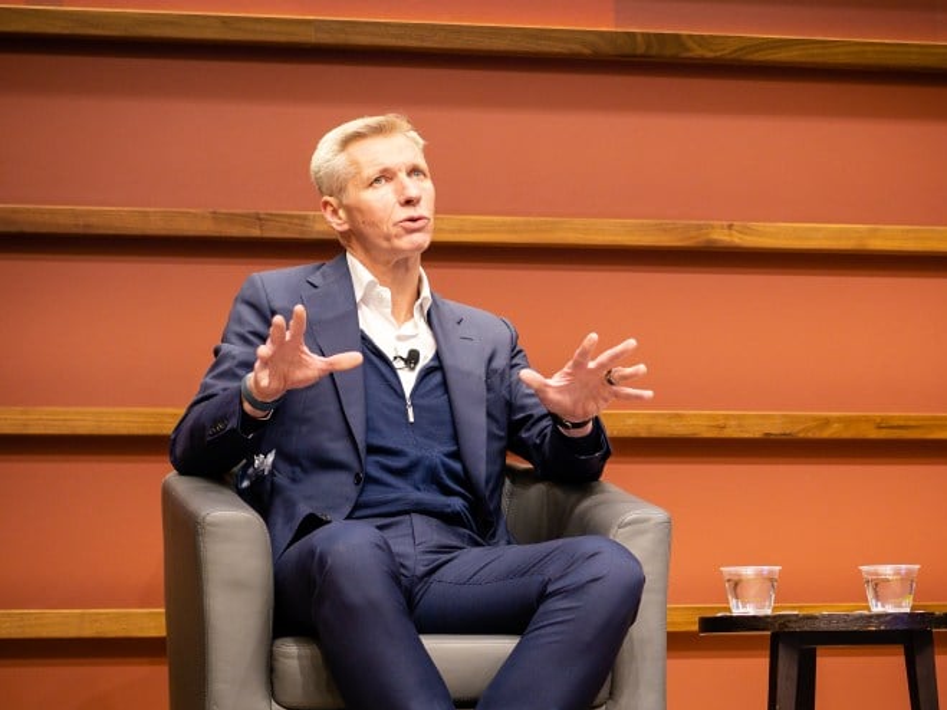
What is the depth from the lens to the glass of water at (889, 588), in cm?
522.7
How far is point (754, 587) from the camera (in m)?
5.191
